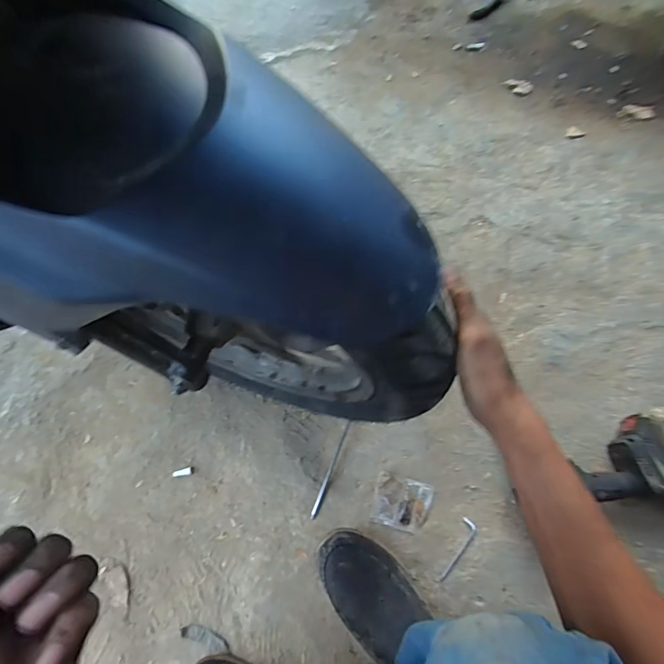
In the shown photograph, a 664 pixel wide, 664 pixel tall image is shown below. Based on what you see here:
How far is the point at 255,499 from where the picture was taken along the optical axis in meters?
0.641

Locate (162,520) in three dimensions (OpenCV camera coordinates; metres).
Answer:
(-0.254, 0.283, 0.634)

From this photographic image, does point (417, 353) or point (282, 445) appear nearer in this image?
point (417, 353)

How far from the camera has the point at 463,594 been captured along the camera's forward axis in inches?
23.48

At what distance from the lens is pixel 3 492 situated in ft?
2.103

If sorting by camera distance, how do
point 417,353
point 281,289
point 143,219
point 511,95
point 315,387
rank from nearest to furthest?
point 143,219 → point 281,289 → point 417,353 → point 315,387 → point 511,95

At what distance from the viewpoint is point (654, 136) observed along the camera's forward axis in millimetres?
913

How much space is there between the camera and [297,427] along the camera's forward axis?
0.683 m

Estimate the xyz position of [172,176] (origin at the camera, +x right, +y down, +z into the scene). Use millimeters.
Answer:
(-77, -75, 204)

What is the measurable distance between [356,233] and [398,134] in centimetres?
73.4

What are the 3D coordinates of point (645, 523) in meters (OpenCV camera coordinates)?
(0.493, 0.300, 0.663)

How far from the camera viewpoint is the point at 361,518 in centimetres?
63.2

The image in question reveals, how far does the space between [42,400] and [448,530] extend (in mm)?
669

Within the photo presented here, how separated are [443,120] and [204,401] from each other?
29.28 inches

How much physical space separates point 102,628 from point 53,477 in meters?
0.228

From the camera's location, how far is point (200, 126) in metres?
0.213

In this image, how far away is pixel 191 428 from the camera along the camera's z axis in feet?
2.217

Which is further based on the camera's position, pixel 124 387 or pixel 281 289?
pixel 124 387

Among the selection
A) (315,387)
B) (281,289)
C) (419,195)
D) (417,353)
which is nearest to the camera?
(281,289)

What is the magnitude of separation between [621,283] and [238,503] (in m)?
0.767

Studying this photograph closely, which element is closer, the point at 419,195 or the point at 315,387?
the point at 315,387

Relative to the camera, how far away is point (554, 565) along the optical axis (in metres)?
0.323

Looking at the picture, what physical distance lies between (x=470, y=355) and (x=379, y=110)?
74.0 cm
